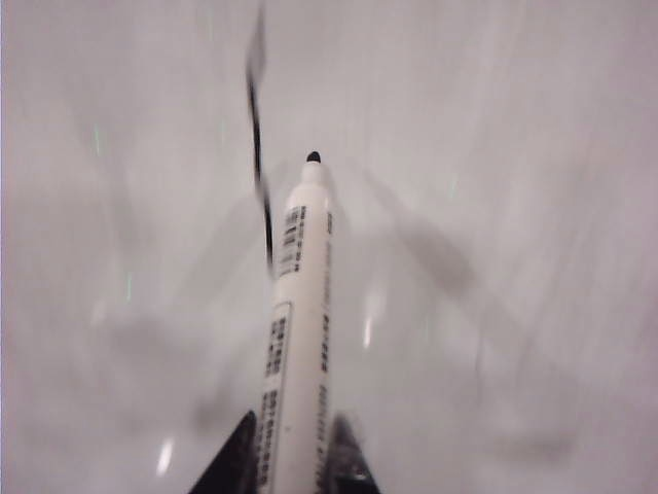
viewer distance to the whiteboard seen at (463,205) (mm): 176
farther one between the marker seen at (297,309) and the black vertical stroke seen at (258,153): black vertical stroke
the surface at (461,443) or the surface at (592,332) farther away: surface at (461,443)
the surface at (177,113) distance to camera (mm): 179
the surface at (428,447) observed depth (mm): 232
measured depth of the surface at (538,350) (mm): 198
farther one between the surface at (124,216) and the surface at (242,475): surface at (124,216)
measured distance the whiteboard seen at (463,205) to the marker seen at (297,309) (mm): 93
